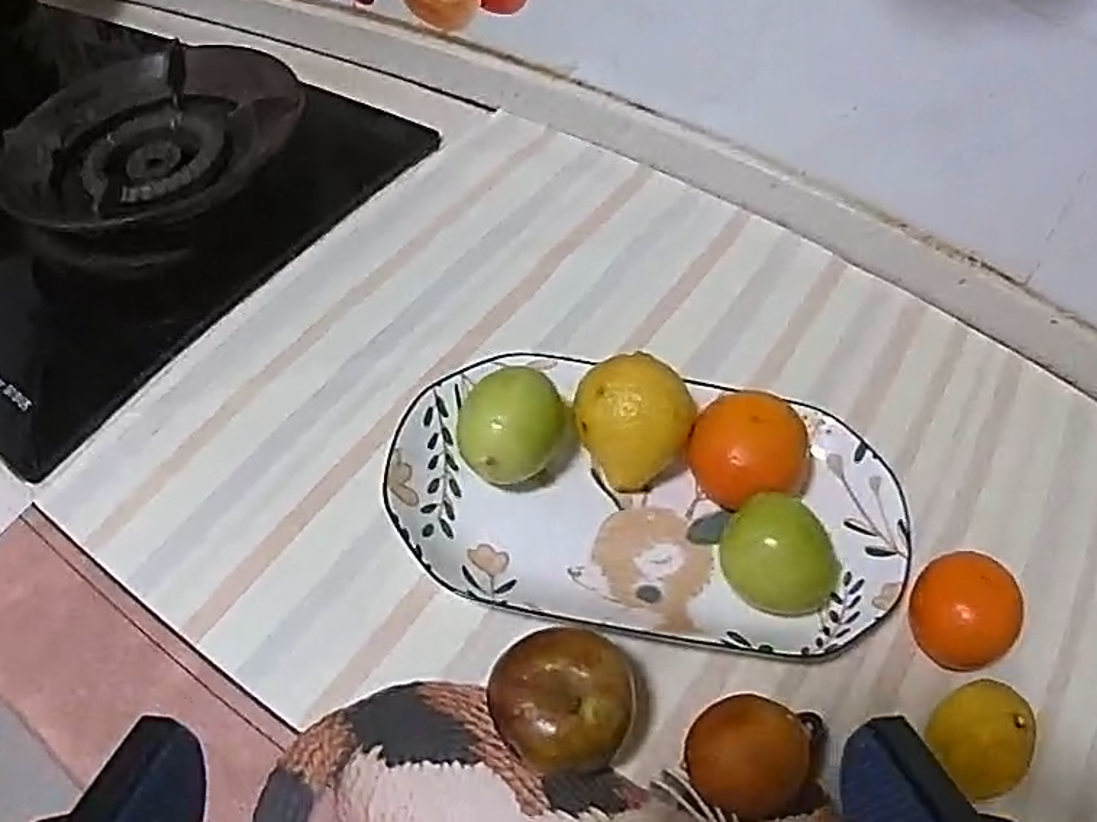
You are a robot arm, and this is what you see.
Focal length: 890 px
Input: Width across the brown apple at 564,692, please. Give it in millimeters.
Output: 62 mm or so.
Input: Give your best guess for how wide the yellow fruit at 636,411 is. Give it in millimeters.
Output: My estimate is 61 mm.
